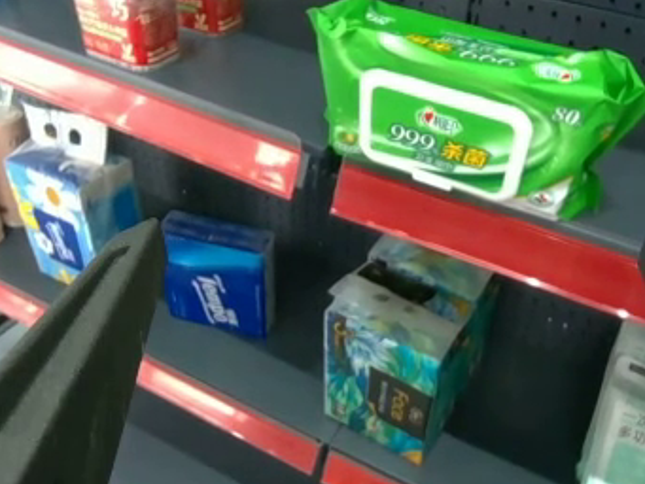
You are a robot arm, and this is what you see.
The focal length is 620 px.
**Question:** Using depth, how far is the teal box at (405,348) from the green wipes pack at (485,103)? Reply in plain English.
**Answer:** Straight-line distance, the teal box at (405,348) to the green wipes pack at (485,103): 298 millimeters.

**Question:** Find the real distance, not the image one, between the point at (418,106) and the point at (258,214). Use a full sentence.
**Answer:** The vector from the point at (418,106) to the point at (258,214) has a length of 640 millimeters.

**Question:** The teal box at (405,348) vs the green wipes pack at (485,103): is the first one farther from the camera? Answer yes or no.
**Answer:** yes

